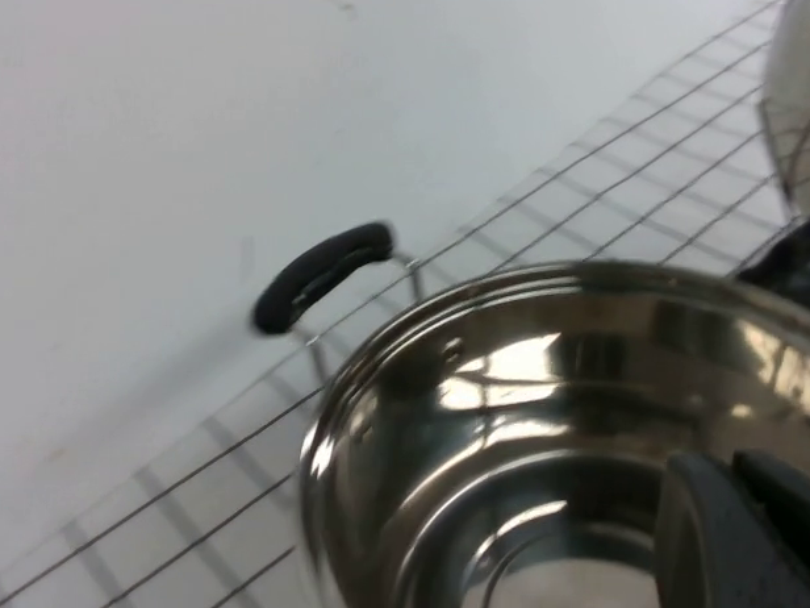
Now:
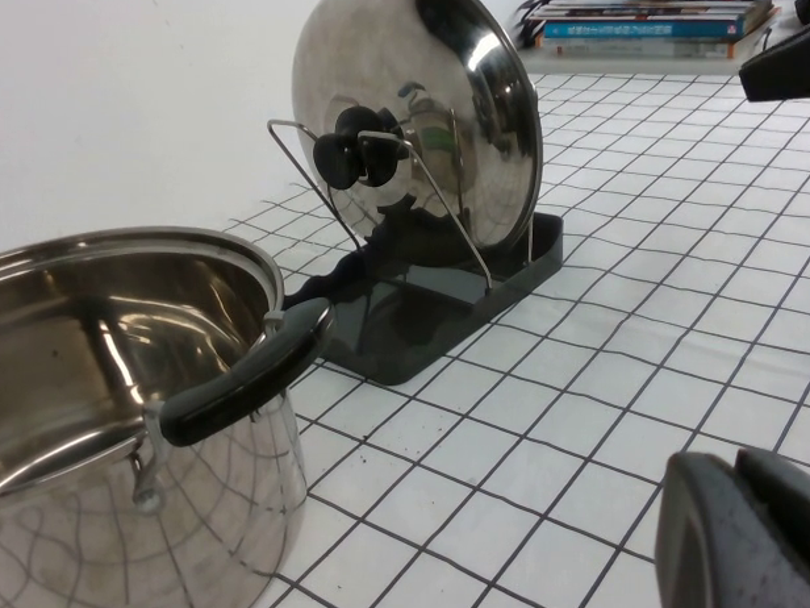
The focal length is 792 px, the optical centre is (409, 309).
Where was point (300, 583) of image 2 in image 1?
out of view
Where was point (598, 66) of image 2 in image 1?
out of view
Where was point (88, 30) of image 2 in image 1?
out of view
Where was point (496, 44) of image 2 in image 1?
out of view
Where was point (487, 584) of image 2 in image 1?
out of view
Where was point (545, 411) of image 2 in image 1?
out of view
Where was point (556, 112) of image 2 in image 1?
out of view
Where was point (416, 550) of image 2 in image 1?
out of view
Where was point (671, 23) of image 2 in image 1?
out of view
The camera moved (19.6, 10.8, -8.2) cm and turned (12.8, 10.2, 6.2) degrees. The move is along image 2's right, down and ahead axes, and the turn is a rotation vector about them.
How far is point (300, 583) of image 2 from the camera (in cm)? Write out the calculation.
Same point in image 1: out of view, so can't triangulate
Depth ≈ 39.1 cm
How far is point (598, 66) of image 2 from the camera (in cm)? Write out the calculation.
Same point in image 1: out of view, so can't triangulate
Depth ≈ 120.8 cm
